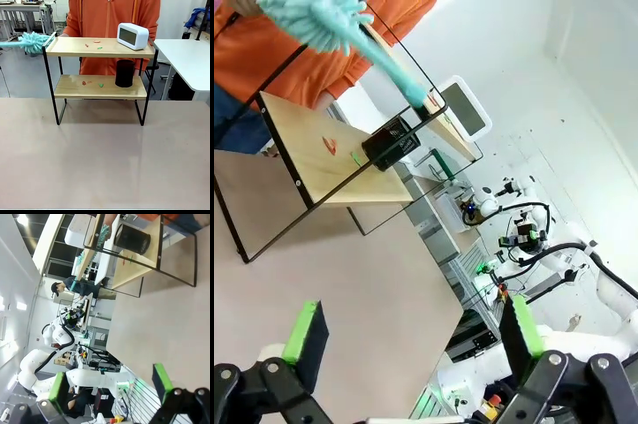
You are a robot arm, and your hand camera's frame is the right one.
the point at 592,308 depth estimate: 3.474 m.
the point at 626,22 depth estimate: 1.691 m.
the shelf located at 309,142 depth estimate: 0.460 m.
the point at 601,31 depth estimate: 2.110 m.
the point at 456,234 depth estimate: 2.216 m.
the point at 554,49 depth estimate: 3.252 m.
